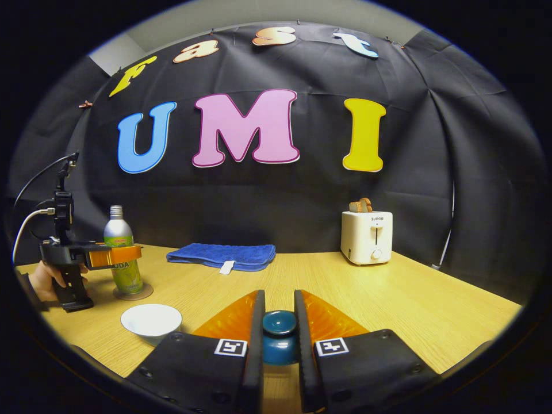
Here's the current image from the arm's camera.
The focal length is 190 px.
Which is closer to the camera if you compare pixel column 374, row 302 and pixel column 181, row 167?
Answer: Pixel column 374, row 302 is closer.
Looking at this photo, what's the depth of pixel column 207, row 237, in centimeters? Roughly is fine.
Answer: About 71 centimeters from the camera.
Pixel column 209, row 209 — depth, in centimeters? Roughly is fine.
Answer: Somewhere near 69 centimeters.
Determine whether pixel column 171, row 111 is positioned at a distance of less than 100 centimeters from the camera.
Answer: Yes.
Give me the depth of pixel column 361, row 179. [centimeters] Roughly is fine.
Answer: Around 63 centimeters.
